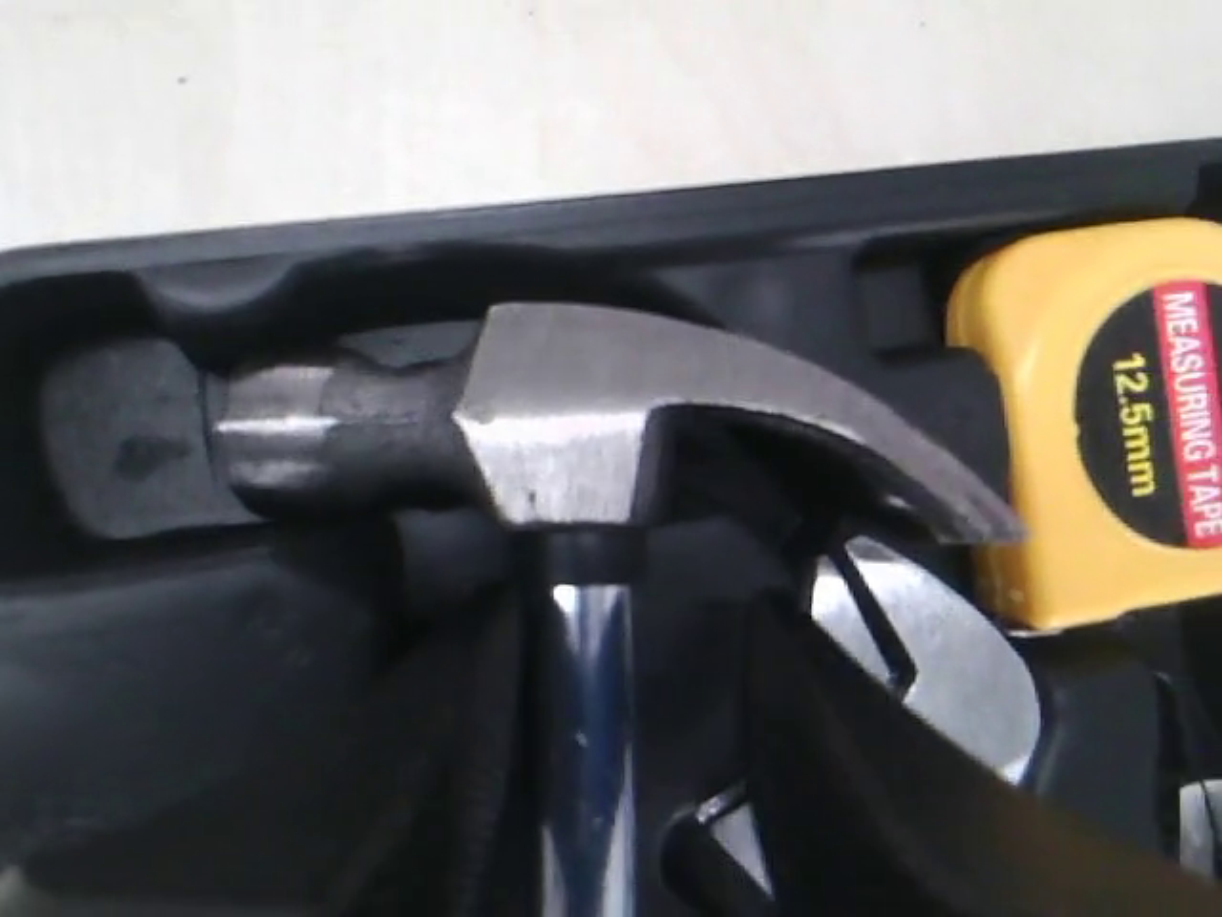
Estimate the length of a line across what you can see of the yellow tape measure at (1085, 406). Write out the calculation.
Real size ≈ 6.0 cm
Endpoints: (1085, 230), (1085, 621)
Size in pixels = 621 − 230 = 391 px
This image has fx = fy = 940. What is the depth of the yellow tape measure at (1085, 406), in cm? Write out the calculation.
Distance = focal length × real size ÷ size in pixels = 940 × 6.0 ÷ 391 = 14.4 cm
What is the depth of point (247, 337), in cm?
12.8
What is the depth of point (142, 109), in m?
0.142
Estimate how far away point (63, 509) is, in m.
0.137
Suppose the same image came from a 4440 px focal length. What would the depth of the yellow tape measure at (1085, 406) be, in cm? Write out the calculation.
Distance = focal length × real size ÷ size in pixels = 4440 × 6.0 ÷ 391 = 68.1 cm
